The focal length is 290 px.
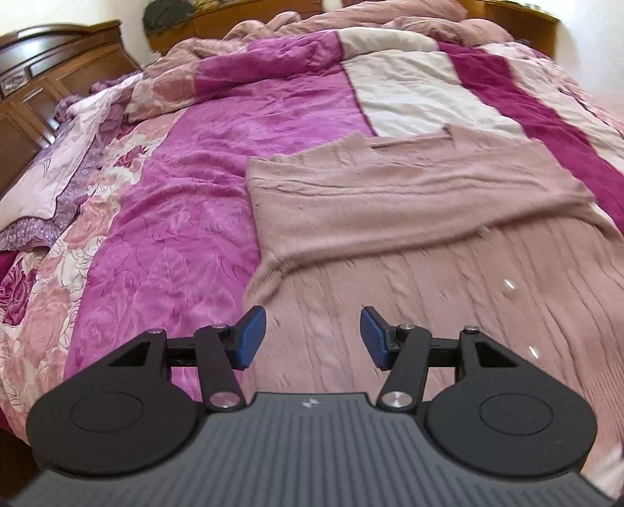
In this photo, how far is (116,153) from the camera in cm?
54.3

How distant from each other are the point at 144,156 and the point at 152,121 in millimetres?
203

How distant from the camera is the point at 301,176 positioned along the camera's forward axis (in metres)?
0.333

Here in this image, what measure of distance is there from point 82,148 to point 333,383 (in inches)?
28.54

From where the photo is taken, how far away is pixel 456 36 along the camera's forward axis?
663 millimetres

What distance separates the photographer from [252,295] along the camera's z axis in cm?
23.4

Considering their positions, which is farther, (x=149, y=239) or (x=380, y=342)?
(x=149, y=239)

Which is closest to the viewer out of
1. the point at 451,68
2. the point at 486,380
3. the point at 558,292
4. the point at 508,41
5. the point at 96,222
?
the point at 486,380

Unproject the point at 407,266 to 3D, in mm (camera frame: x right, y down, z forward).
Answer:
(84, 19, 247)

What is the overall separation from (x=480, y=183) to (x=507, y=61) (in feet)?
1.940

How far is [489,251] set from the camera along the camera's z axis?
0.242 m

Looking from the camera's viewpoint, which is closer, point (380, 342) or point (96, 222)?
point (380, 342)

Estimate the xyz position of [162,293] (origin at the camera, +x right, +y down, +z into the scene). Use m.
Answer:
(-0.152, 0.049, 0.265)

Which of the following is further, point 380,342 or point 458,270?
point 458,270

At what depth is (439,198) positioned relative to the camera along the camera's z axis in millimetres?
279

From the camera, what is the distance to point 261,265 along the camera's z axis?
0.821 ft

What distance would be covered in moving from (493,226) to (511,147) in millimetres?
194

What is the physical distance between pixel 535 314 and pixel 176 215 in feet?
1.360

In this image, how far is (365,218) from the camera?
0.273 metres

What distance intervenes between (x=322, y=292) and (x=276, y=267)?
4.6 cm

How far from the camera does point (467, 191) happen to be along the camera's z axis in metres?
0.276

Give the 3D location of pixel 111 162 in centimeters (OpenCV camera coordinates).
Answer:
(-44.8, -18.4, 52.3)

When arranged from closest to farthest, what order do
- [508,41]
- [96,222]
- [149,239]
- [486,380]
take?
1. [486,380]
2. [149,239]
3. [96,222]
4. [508,41]
